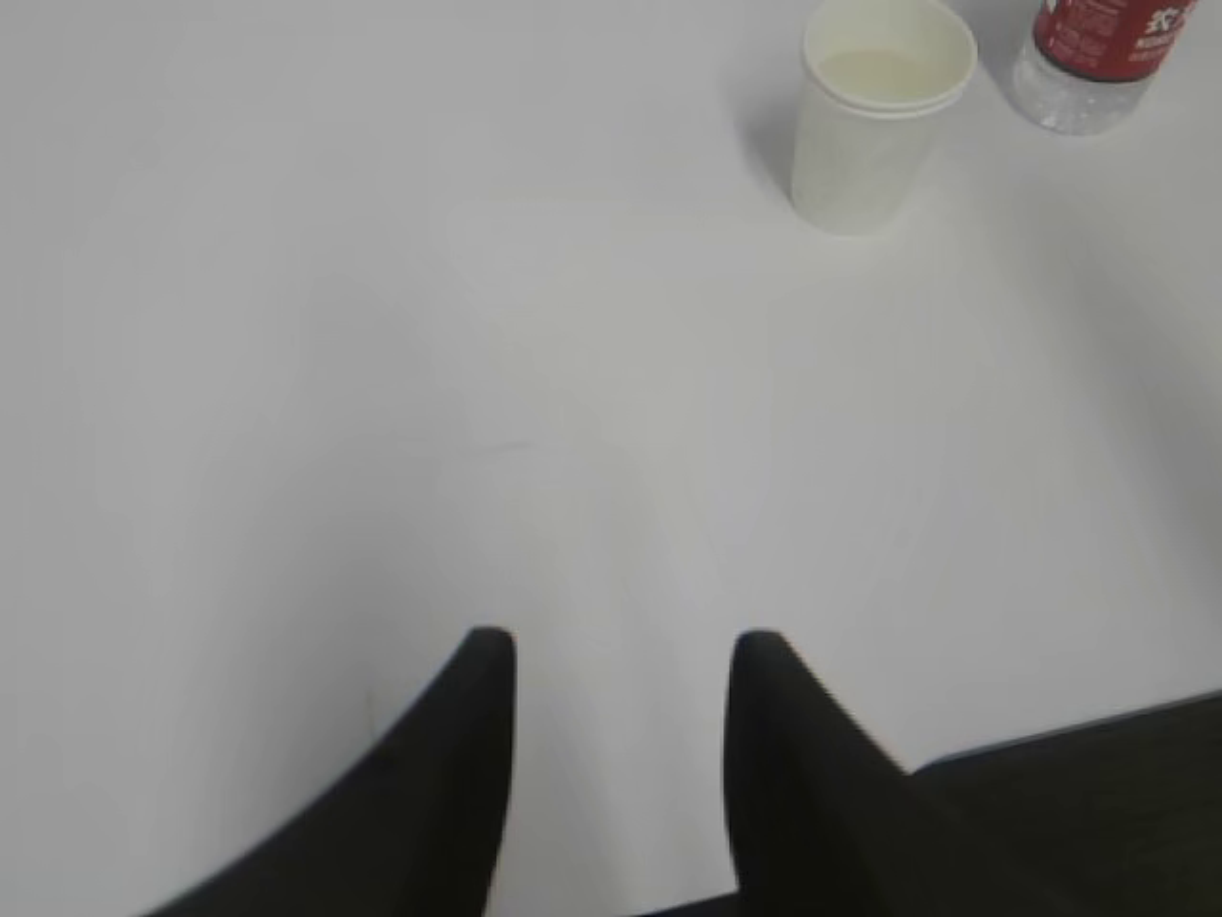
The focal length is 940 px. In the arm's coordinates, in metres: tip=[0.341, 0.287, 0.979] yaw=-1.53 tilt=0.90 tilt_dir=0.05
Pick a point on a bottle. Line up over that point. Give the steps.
Bottle: pixel (1106, 63)
Where the gripper would land: (627, 865)
Gap right in the picture ≈ 0.217 m
Gap up in the picture ≈ 0.328 m
Picture right, in the arm's axes = (cos(yaw), sin(yaw)) = (cos(-1.53), sin(-1.53)) = (0.041, -0.999)
Picture up, in the arm's axes = (-sin(yaw), cos(yaw)) = (0.999, 0.041)
Move = gap right × picture right + gap up × picture up = 0.217 × (0.041, -0.999) + 0.328 × (0.999, 0.041) = (0.337, -0.203) m
Target = tip + move = (0.341, 0.287) + (0.337, -0.203) = (0.678, 0.084) m
Distance to move = √(0.337² + (-0.203)²) = 0.393 m
Lined up to begin with (within 0.02 m)? 0.393 ≥ 0.02, so no
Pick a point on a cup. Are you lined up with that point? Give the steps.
Cup: pixel (879, 113)
Where the gripper would land: (627, 865)
Gap right in the picture ≈ 0.098 m
Gap up in the picture ≈ 0.257 m
Picture right, in the arm's axes = (cos(yaw), sin(yaw)) = (cos(-1.53), sin(-1.53)) = (0.041, -0.999)
Picture up, in the arm's axes = (-sin(yaw), cos(yaw)) = (0.999, 0.041)
Move = gap right × picture right + gap up × picture up = 0.098 × (0.041, -0.999) + 0.257 × (0.999, 0.041) = (0.261, -0.087) m
Target = tip + move = (0.341, 0.287) + (0.261, -0.087) = (0.602, 0.200) m
Distance to move = √(0.261² + (-0.087)²) = 0.275 m
Lined up (within 0.02 m)? 0.275 ≥ 0.02, so no
